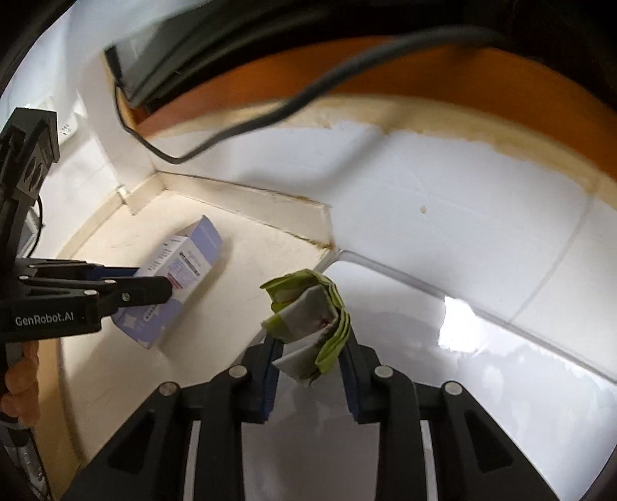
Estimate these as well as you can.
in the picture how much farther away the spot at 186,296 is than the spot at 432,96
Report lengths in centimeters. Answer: 9.0 cm
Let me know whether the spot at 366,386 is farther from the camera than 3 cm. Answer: yes
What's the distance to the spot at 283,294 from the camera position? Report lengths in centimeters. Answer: 10.0 cm
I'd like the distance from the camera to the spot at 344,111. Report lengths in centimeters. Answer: 10.1 cm
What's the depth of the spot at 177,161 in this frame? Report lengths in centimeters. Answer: 18.3 cm
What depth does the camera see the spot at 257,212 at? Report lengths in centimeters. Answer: 22.7 cm
